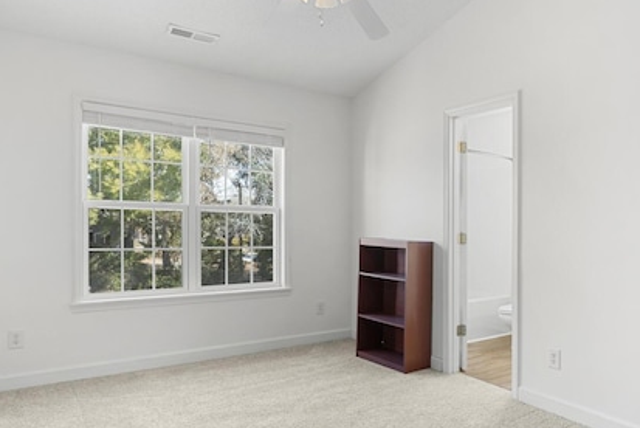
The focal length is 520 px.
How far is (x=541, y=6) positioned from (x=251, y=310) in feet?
10.8

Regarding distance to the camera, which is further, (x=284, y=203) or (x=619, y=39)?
(x=284, y=203)

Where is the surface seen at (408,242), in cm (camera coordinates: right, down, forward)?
(69, 22, 400)

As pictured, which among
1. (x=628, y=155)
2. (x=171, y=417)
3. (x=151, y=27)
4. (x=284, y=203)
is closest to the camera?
(x=628, y=155)

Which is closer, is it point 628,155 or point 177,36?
point 628,155

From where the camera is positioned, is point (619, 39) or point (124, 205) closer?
point (619, 39)

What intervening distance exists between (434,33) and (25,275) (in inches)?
136

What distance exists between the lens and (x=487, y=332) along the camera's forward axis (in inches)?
198

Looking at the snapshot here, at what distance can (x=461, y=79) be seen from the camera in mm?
3823

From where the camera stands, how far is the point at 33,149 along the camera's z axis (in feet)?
12.8

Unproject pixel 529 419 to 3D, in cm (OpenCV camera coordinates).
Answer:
(125, 123, 295)

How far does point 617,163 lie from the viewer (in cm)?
274

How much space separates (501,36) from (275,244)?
2.63 m

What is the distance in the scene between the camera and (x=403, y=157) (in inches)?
174

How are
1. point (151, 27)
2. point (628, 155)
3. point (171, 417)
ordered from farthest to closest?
point (151, 27) → point (171, 417) → point (628, 155)

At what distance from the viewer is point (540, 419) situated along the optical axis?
294 cm

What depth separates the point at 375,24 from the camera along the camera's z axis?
2.49 metres

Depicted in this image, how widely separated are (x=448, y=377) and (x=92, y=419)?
2388mm

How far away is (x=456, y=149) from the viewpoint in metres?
3.95

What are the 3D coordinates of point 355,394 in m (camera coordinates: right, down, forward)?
(0.25, 1.23, 3.49)

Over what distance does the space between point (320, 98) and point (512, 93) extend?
212 centimetres

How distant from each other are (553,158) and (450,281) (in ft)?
4.22

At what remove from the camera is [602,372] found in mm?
2778
